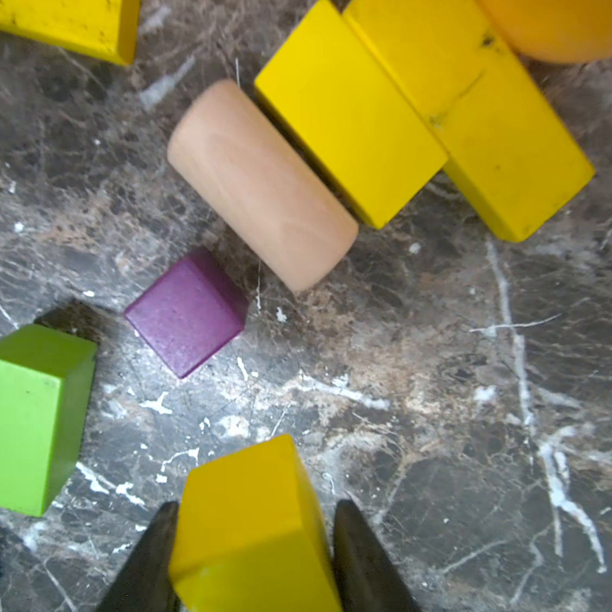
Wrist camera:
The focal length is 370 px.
The yellow cube located at (323,83) is at a depth of 4 in.
